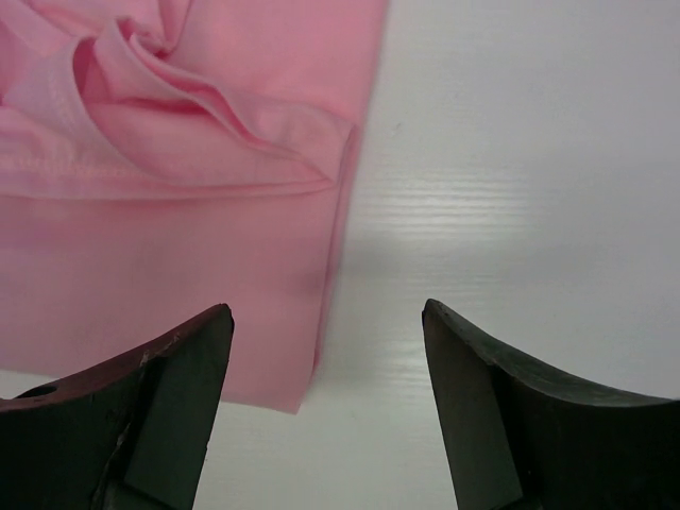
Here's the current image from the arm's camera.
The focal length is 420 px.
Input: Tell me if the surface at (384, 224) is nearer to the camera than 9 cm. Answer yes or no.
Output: No.
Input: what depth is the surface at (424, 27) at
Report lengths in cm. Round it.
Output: 21 cm.
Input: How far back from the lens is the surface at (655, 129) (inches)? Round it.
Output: 9 in.
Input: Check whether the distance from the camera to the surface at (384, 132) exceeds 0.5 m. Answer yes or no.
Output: No.
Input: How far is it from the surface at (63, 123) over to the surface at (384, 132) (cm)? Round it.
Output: 15 cm.
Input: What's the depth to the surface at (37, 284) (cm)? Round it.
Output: 22 cm.
